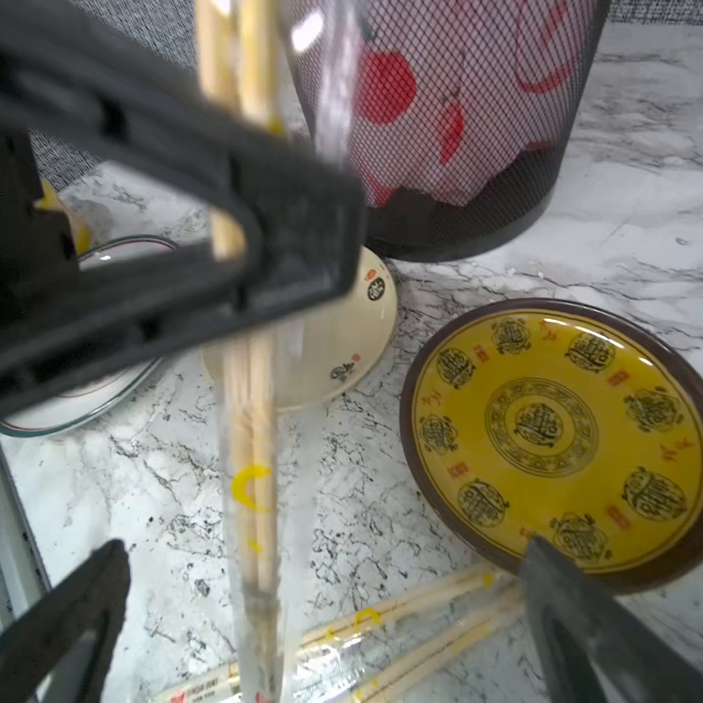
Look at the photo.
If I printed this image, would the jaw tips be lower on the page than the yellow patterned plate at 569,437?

Yes

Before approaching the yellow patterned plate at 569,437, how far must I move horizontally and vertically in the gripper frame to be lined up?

13.1 cm to the right / 5.2 cm down

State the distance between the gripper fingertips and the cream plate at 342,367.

About 18.3 cm

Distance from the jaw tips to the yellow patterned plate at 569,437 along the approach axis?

About 10.8 cm

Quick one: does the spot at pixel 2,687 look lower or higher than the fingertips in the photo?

Lower

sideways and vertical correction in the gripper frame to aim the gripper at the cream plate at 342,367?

0.9 cm to the right / 5.0 cm down

